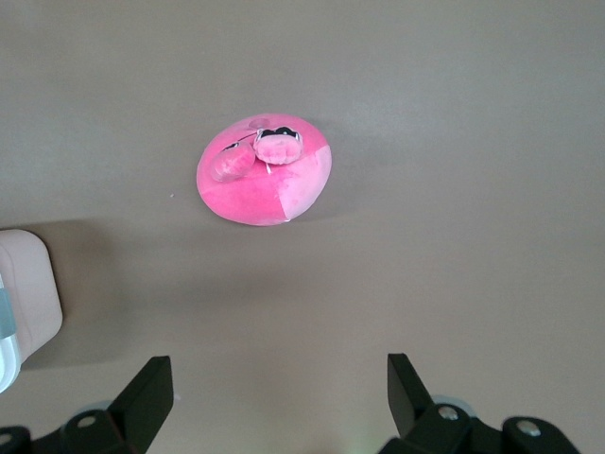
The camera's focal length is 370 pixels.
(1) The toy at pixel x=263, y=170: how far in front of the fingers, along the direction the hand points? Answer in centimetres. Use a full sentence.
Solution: The axial distance from the jaws to the toy at pixel x=263, y=170 is 28.8 cm.
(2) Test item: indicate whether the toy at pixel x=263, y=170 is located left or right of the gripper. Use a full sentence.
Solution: To reach the toy at pixel x=263, y=170, the hand has to go left.
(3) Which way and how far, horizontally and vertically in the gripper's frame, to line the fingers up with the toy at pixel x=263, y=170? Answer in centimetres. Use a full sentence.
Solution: Aligning the claw with the toy at pixel x=263, y=170 in the gripper's frame takes 3.6 cm left and 9.6 cm up.
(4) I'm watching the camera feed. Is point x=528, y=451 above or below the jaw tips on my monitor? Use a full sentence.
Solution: Point x=528, y=451 appears below the jaw tips in the photo.
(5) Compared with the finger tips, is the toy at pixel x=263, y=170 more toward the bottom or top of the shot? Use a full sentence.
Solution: The toy at pixel x=263, y=170 is nearer the top of the shot than the finger tips.
